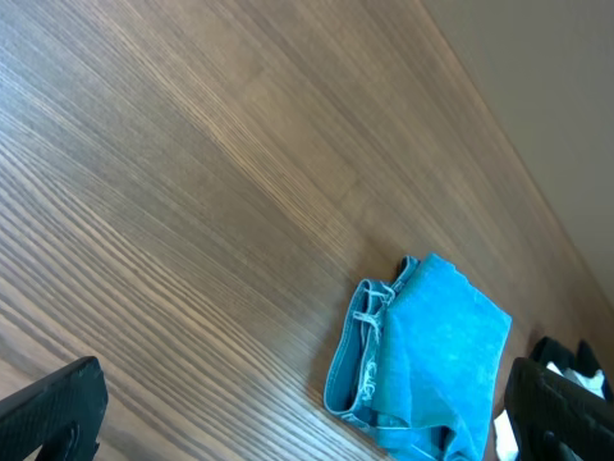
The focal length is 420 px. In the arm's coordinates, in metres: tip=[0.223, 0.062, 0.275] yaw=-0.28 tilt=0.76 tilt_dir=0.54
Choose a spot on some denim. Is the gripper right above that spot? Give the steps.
Denim: at (415, 365)
Spot straight below the gripper: (111, 291)
Offset right in the image ~ 0.298 m
Offset up in the image ~ -0.086 m
Image right, in the arm's axes = (cos(yaw), sin(yaw)) = (cos(-0.28), sin(-0.28)) = (0.961, -0.276)
Image up, in the arm's axes = (-sin(yaw), cos(yaw)) = (0.276, 0.961)
Move = offset right * image right + offset up * image up = 0.298 * (0.961, -0.276) + (-0.086) * (0.276, 0.961) = (0.263, -0.165) m
Goal = tip + move = (0.223, 0.062) + (0.263, -0.165) = (0.486, -0.103) m
Length of the move = sqrt(0.263**2 + (-0.165)**2) = 0.310 m
Lined up (within 0.02 m)? 0.310 >= 0.02, so no
